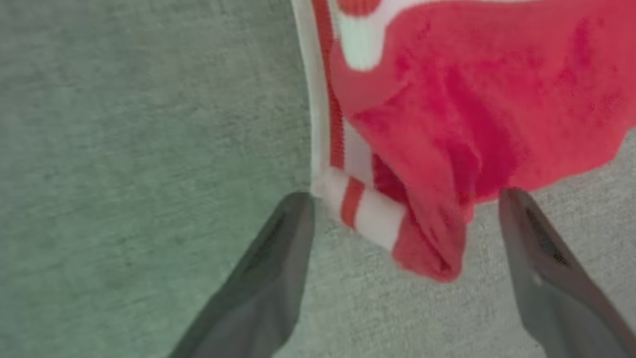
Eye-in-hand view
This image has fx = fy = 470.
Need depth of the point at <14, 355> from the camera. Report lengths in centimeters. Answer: 13.0 cm
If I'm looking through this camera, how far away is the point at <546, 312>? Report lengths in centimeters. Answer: 7.3 cm
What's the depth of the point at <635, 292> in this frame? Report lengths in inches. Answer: 7.2 in
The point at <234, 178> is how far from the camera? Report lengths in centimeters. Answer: 13.1 cm
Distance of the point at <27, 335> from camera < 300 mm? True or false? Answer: True
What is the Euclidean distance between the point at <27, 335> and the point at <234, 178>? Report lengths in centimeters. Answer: 6.2 cm
